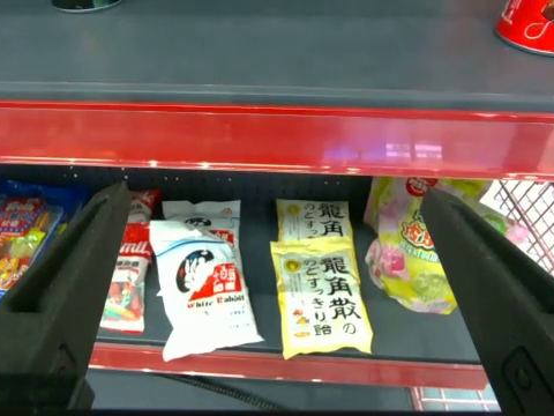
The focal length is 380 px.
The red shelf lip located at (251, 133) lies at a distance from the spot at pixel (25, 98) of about 130 mm.
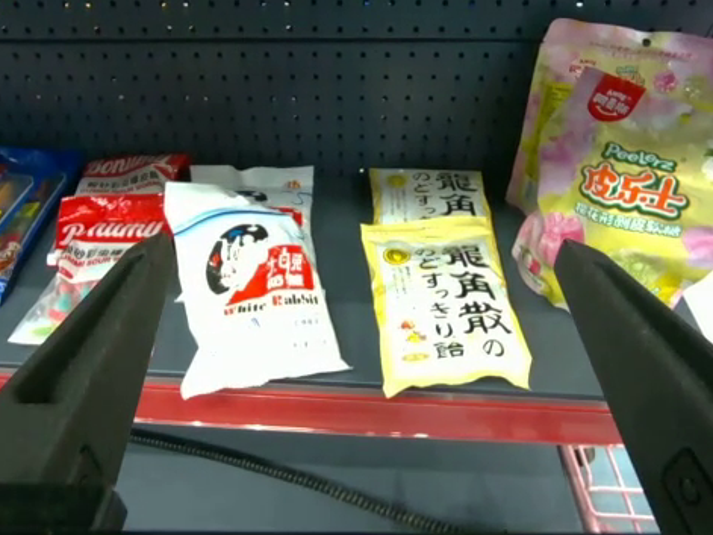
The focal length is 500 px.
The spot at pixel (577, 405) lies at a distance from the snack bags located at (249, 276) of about 251 mm.
